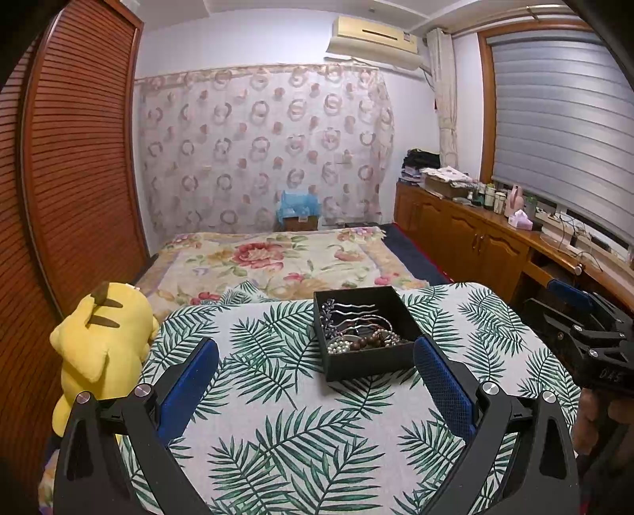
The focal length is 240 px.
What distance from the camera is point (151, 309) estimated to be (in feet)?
1.976

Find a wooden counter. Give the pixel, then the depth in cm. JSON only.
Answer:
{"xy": [495, 237], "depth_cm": 118.2}

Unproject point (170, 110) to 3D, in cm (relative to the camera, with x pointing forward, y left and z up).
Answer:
(146.2, 123.7, 135.4)

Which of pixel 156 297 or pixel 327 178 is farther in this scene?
pixel 327 178

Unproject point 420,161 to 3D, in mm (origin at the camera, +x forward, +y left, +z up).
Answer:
(1923, -946, 983)

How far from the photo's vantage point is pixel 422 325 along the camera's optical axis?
0.376m

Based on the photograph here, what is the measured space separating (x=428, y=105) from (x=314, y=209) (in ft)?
5.387

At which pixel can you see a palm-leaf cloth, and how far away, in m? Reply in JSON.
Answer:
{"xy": [285, 443], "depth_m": 0.210}

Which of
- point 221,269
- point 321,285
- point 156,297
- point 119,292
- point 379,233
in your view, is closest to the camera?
point 119,292

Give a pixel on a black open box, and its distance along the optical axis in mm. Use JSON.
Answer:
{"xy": [370, 363], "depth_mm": 276}

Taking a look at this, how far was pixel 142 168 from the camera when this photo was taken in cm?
161.7

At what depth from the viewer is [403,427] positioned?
22.3 centimetres

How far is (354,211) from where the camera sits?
7.361 ft

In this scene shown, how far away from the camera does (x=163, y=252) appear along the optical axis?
1.166 meters

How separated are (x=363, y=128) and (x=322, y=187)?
683 mm

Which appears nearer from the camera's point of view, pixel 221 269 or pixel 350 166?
pixel 221 269

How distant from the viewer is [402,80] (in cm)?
172.0

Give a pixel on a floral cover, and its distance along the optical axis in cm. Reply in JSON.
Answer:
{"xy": [277, 258], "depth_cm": 121.5}

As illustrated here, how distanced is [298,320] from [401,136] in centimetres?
228.3

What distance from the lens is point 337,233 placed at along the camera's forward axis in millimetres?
1496

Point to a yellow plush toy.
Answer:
(99, 344)

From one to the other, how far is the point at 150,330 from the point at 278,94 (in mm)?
1975
